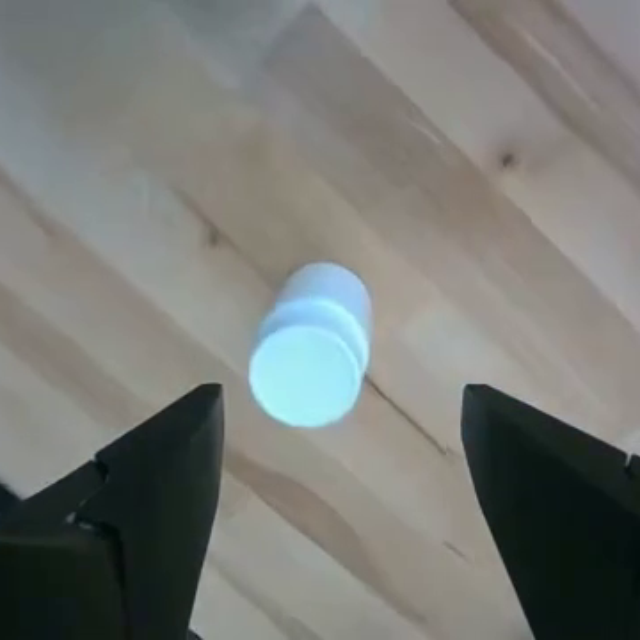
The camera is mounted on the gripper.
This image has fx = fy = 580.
Input: Can the camera see the bottle right now?
Output: yes
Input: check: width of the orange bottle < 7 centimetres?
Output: I don't see an orange bottle.
